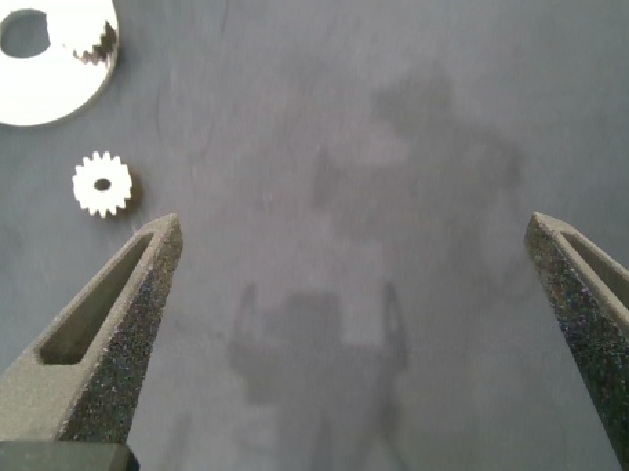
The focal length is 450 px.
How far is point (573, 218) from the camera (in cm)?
34.8
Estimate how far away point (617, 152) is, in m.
0.352
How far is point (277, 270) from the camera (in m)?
0.343
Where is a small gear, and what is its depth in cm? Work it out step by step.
Pixel: (102, 179)
Opposite edges: (92, 156), (112, 213)
Apparent size = √((112 - 92)² + (213 - 156)²) = 60 px
Real size ≈ 4.5 cm
Depth = focal length · real size / apparent size = 450 · 4.5 / 60 = 33.8 cm
